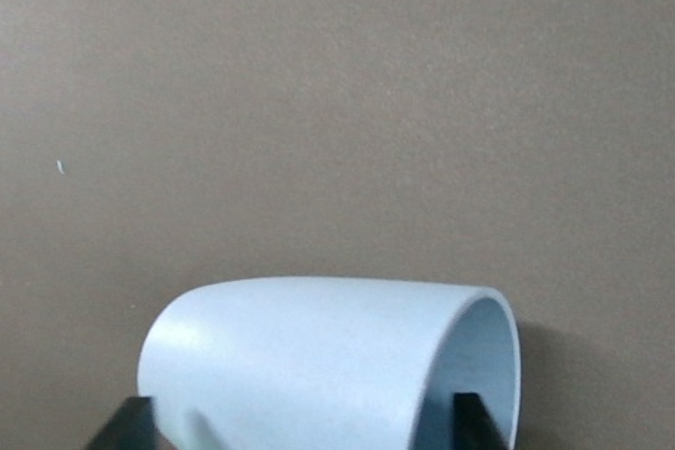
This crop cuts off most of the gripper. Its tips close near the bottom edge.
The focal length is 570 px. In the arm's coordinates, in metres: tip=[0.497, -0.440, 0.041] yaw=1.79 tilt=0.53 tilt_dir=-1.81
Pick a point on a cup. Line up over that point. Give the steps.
Cup: pixel (302, 390)
Where the gripper would land: (305, 436)
Offset right in the image ≈ 0.014 m
Offset up in the image ≈ 0.017 m
Image right, in the arm's axes = (cos(yaw), sin(yaw)) = (cos(1.79), sin(1.79)) = (-0.217, 0.976)
Image up, in the arm's axes = (-sin(yaw), cos(yaw)) = (-0.976, -0.217)
Move = offset right × image right + offset up × image up = 0.014 × (-0.217, 0.976) + 0.017 × (-0.976, -0.217) = (-0.020, 0.010) m
Target = tip + move = (0.497, -0.440) + (-0.020, 0.010) = (0.477, -0.430) m
Length of the move = √((-0.020)² + 0.010²) = 0.022 m
Lined up before the move (within 0.02 m)? 0.022 ≥ 0.02, so no
